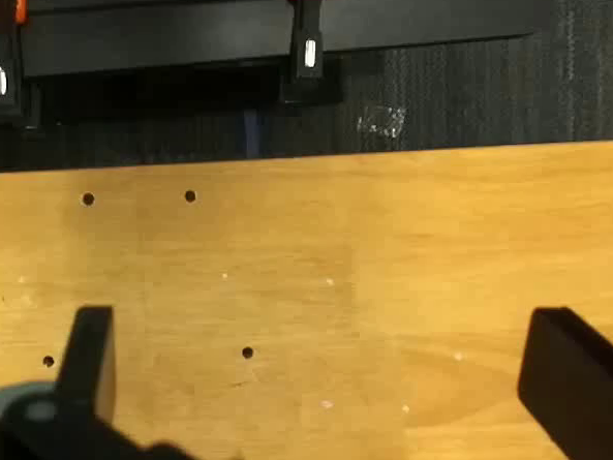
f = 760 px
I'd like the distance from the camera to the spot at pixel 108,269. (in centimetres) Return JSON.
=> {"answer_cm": 58.4}
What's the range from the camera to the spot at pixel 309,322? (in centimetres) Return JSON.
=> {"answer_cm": 60.4}
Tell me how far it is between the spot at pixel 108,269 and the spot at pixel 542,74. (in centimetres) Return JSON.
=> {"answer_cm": 110.8}
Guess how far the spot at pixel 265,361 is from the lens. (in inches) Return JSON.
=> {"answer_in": 23.6}
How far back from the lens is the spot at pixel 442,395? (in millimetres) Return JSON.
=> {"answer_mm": 617}
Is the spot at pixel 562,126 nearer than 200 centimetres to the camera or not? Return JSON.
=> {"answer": true}
